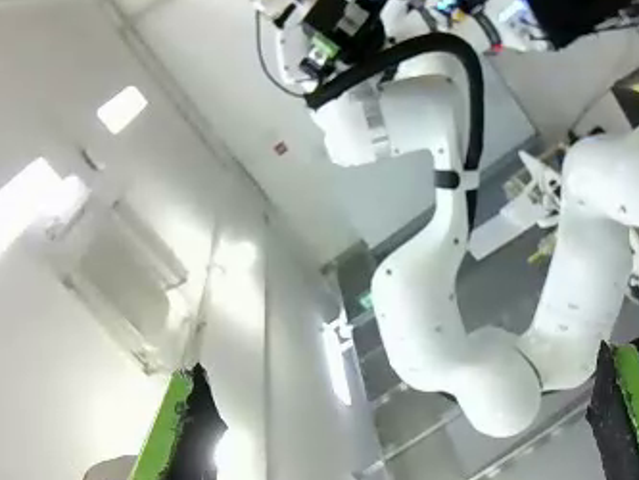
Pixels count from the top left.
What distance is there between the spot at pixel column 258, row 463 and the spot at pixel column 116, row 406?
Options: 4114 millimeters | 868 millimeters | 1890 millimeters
868 millimeters
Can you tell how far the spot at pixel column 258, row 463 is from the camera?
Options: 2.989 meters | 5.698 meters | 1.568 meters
2.989 meters
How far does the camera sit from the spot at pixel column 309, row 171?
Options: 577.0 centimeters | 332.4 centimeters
577.0 centimeters
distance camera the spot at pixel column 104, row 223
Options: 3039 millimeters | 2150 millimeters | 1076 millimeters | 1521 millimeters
3039 millimeters
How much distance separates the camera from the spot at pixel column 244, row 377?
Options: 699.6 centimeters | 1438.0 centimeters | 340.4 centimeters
340.4 centimeters
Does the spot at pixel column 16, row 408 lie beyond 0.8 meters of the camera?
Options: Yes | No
Yes
